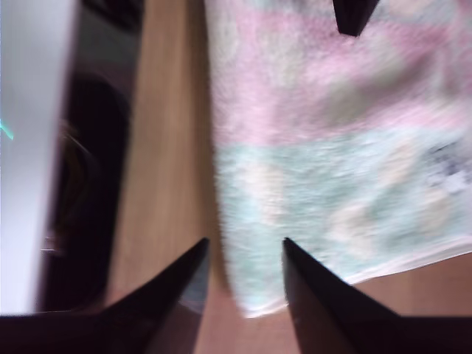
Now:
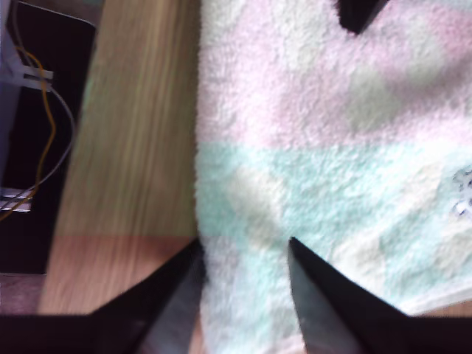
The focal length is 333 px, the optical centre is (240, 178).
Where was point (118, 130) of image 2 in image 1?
[158, 142]
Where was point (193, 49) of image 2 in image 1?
[204, 79]
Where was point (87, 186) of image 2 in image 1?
[140, 184]
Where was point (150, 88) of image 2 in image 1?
[177, 110]
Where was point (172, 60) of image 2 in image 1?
[191, 89]
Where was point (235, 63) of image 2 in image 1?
[237, 86]
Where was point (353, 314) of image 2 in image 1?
on the gripper
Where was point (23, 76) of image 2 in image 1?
hidden
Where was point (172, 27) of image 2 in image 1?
[189, 66]
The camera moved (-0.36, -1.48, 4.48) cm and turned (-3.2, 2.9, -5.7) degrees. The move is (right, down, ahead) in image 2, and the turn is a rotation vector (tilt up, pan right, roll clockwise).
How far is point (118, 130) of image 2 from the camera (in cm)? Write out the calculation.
Match in image 1: (158, 142)
Lens distortion: small
Without the rotation = (158, 142) rotated by (3.2, -2.9, 5.7) degrees = (144, 113)
Shift in x = 144 - 118 = 26 px
Pixels from centre = 144 - 240 = -96 px
Depth = (focal length * move right - pixels from centre * move ahead) / shift = (333 * (-0.36) - (-96) * 4.48) / 26 = (-119.88 - (-430.08)) / 26 = 310.2 / 26 = 11.9 cm
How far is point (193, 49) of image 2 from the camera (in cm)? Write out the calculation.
Match in image 1: (204, 79)
Lens distortion: small
Without the rotation = (204, 79) rotated by (3.2, -2.9, 5.7) degrees = (197, 54)
Shift in y = 54 - 49 = 5 px, too small to triangulate
Estimated depth: about 13.4 cm
